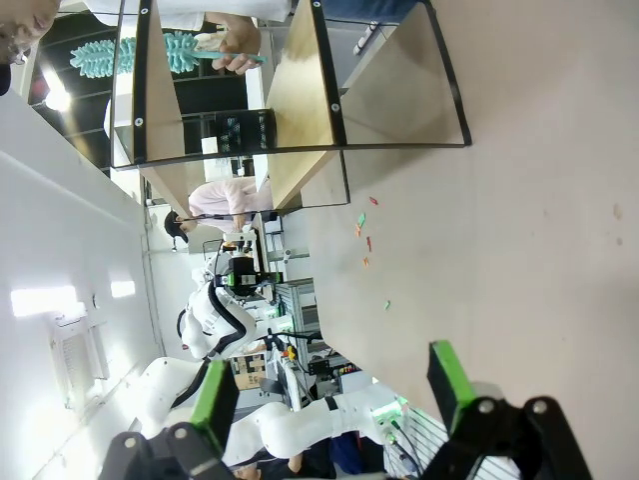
Operator: Say the depth of the spot at <484, 215>. Use a full sentence.
Robot: The spot at <484, 215> is at a depth of 40.5 cm.
Operator: How far off is the spot at <449, 213> from the spot at <150, 237>? Use a full sentence.
Robot: The spot at <150, 237> and the spot at <449, 213> sit about 616.3 cm from each other.
Operator: Give me the depth of the spot at <558, 427>. Use a full sentence.
Robot: The camera's distance to the spot at <558, 427> comes out to 7.9 cm.
Operator: Depth-wise, the spot at <502, 215> or the spot at <608, 208>: which comes first? Use a full sentence.
Robot: Of the spot at <502, 215> and the spot at <608, 208>, the lower depth value goes to the spot at <608, 208>.
Operator: Which one is more distant from the lens: the spot at <574, 21> or the spot at <449, 213>? Use a full sentence.
Robot: Checking the spot at <574, 21> against the spot at <449, 213>, the farther from the camera turns out to be the spot at <449, 213>.
